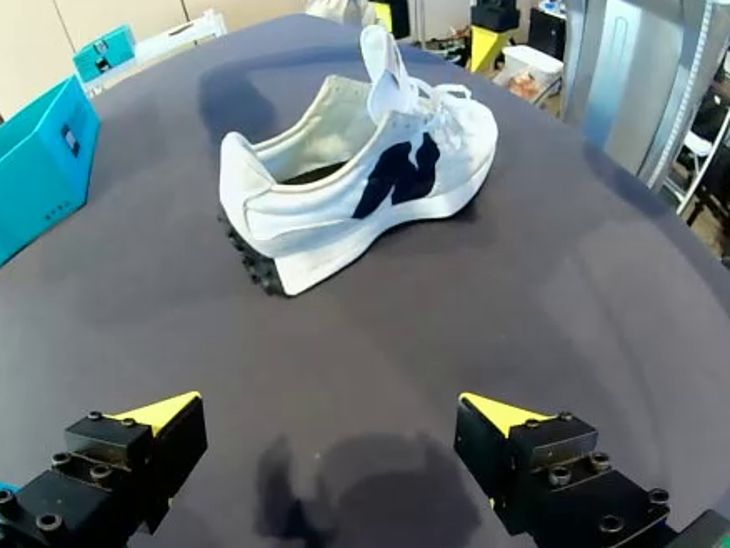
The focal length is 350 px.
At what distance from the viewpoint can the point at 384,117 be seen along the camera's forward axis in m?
0.228

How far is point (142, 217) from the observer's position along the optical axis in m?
0.349

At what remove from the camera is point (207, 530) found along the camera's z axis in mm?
170

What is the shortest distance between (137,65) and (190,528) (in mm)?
1700

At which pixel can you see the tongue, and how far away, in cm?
[379, 60], 21.0 cm

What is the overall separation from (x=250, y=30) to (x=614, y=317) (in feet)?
3.473

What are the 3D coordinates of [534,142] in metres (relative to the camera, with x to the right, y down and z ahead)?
(0.215, -0.161, 0.383)

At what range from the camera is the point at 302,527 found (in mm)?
175

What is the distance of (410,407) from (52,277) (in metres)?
0.428

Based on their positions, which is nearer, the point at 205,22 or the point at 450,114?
the point at 450,114

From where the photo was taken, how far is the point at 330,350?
24.8 centimetres

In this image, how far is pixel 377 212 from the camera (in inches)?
10.79

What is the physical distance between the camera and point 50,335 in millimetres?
258

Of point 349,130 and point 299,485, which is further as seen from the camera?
point 349,130

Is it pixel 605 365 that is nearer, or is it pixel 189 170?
pixel 605 365

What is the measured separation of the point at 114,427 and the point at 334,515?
0.553ft

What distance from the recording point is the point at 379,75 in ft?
0.700

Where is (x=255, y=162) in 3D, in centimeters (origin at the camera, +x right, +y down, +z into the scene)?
(-6.8, -7.0, 20.6)
